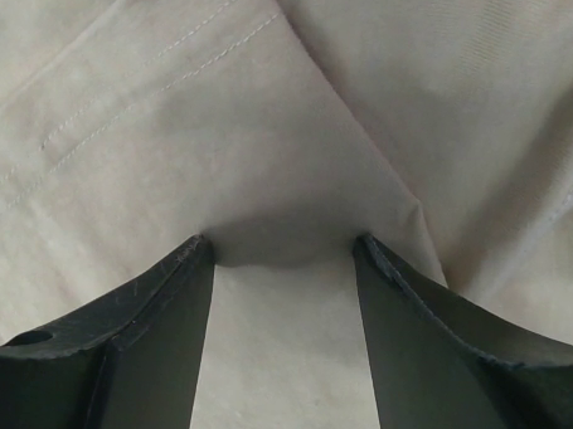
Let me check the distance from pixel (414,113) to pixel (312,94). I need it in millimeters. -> Looks like 27 millimeters.
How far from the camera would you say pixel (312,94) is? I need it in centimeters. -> Depth: 12.6 centimeters.
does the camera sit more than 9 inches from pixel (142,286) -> No
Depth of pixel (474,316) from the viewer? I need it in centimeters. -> Approximately 8.7 centimeters.
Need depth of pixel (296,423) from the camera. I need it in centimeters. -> Roughly 18.5 centimeters.
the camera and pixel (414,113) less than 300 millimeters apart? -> Yes
